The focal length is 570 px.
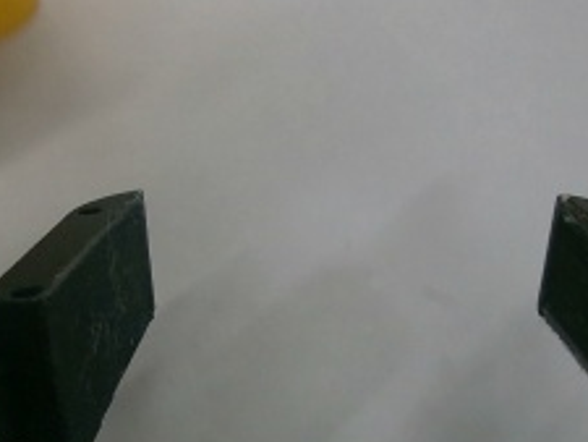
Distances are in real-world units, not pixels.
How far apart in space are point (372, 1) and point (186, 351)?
0.368ft

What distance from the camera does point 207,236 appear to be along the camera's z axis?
0.424 feet

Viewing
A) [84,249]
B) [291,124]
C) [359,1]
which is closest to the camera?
[84,249]

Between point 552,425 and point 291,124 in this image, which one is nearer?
point 552,425

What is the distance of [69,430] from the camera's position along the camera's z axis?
0.075 metres

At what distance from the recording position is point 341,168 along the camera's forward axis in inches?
5.53

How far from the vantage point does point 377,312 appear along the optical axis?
0.410 ft

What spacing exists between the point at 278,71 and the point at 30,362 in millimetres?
103

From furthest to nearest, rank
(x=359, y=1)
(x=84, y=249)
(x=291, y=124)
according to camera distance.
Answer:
(x=359, y=1)
(x=291, y=124)
(x=84, y=249)

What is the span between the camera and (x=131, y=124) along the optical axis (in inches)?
5.53

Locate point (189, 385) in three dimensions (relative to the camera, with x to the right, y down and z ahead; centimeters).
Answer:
(-2.1, 3.3, 11.5)

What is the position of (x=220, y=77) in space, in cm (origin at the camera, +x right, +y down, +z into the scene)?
(-1.9, -3.7, 14.9)

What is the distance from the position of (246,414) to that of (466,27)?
124 mm

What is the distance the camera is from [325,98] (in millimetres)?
150

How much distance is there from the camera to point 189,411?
0.369 ft

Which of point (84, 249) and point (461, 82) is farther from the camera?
point (461, 82)

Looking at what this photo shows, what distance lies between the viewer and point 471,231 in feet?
0.447

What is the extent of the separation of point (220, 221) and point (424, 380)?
57mm

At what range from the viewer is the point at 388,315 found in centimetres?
12.5

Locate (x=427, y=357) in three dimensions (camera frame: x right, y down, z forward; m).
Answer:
(0.029, 0.030, 0.122)

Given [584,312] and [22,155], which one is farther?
[22,155]

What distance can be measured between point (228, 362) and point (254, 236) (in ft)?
0.096

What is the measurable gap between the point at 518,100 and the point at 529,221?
0.037m
